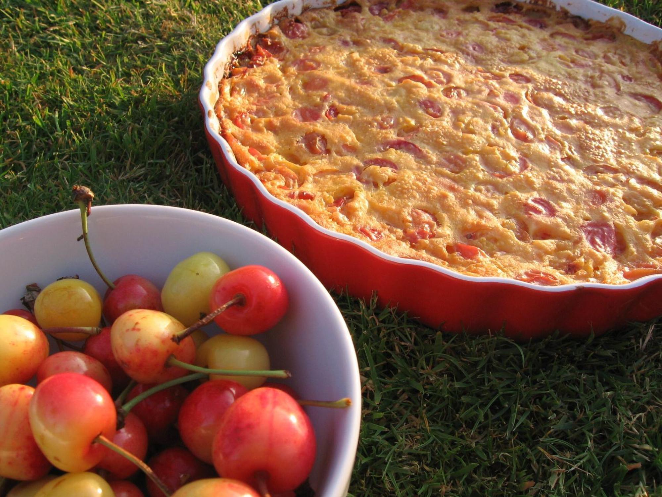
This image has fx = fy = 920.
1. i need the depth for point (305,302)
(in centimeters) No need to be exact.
approx. 25 centimeters
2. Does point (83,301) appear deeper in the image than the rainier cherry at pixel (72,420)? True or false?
true
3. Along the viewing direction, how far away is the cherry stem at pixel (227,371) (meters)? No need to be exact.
approx. 0.22 meters
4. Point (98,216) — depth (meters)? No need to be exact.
approx. 0.26 meters
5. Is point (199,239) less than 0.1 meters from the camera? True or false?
false
